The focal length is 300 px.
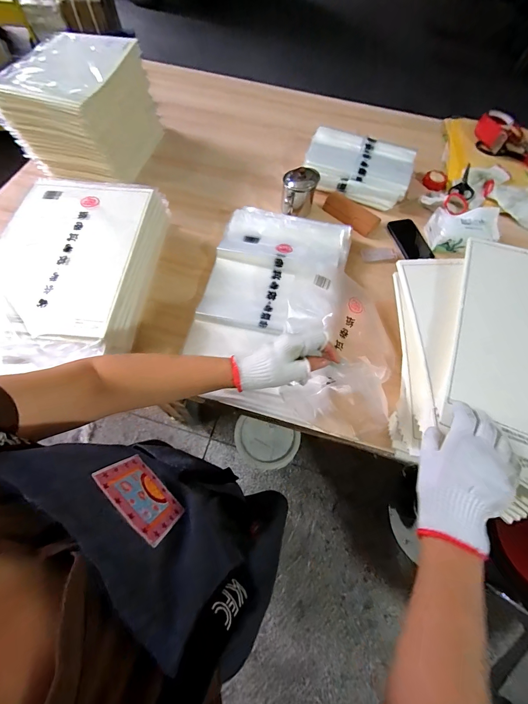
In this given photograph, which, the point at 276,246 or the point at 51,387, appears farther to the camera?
the point at 276,246

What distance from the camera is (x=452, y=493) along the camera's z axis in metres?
0.312

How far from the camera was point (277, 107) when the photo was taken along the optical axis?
103.2cm

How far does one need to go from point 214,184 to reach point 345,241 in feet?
1.391

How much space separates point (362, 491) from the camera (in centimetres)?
128.2

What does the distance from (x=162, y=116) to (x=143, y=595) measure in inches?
47.49

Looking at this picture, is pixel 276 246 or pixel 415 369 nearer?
pixel 415 369

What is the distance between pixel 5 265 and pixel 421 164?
1.133 meters

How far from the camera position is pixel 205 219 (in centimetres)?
82.5

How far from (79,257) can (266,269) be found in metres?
0.392

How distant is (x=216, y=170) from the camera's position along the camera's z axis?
905 mm

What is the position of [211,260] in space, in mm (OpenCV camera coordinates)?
(-133, -231, 764)

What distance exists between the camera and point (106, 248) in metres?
0.600

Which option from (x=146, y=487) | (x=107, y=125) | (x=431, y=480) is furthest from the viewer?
(x=107, y=125)

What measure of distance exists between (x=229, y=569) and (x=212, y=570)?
0.021 meters

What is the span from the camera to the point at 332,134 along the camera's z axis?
88.8 centimetres

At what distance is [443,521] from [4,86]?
3.662ft

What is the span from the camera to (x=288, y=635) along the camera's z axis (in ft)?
3.595

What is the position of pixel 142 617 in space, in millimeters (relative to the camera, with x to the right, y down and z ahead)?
(-78, 170, 193)

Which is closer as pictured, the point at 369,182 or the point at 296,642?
the point at 369,182

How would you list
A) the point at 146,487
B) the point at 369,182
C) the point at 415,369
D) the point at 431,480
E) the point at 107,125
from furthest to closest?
the point at 369,182
the point at 107,125
the point at 415,369
the point at 431,480
the point at 146,487

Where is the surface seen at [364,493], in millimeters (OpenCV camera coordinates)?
(425, 599, 1278)

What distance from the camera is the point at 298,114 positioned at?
100.2cm
